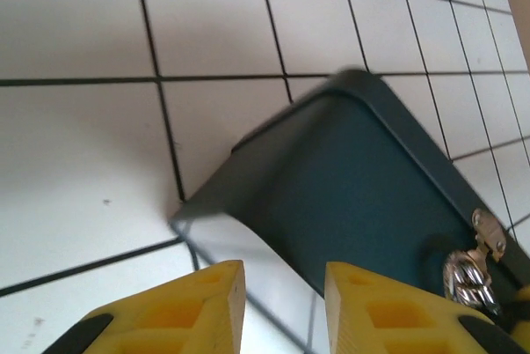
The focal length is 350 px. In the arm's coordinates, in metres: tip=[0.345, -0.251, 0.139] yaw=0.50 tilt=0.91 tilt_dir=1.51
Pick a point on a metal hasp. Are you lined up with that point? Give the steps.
Metal hasp: at (468, 281)
Spot straight below the gripper: (154, 262)
Gap right in the picture: about 0.071 m
Gap up in the picture: about -0.003 m
Picture right, in the arm's axes = (cos(yaw), sin(yaw)) = (cos(0.50), sin(0.50)) = (0.878, 0.479)
Picture up, in the arm's axes = (-sin(yaw), cos(yaw)) = (-0.479, 0.878)
Move = gap right * picture right + gap up * picture up = 0.071 * (0.878, 0.479) + (-0.003) * (-0.479, 0.878) = (0.064, 0.031) m
Goal = tip + move = (0.345, -0.251) + (0.064, 0.031) = (0.409, -0.220) m
Distance to move = sqrt(0.064^2 + 0.031^2) = 0.071 m
Lined up (within 0.02 m)? 0.071 >= 0.02, so no
